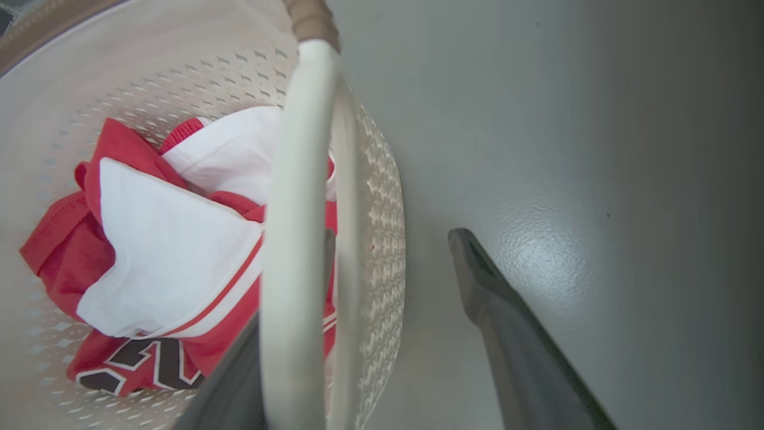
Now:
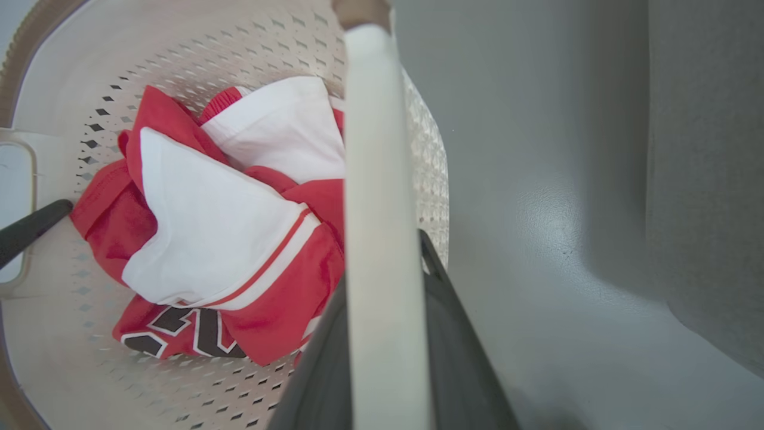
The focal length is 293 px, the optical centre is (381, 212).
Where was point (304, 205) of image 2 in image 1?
moved
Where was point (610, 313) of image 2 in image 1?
out of view
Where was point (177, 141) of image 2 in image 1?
moved
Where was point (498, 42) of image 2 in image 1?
[434, 105]
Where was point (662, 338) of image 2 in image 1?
out of view
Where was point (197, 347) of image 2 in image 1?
moved
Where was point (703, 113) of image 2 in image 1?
out of view
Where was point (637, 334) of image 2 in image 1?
out of view
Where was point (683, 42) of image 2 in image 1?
out of view
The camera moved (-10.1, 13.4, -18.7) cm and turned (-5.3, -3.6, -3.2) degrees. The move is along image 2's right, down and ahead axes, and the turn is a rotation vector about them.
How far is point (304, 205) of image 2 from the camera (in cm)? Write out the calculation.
Same point in image 1: it moved, so can't triangulate
Depth by eye: about 15.5 cm
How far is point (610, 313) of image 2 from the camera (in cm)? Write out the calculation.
Same point in image 1: out of view, so can't triangulate
Depth by eye: about 32.9 cm
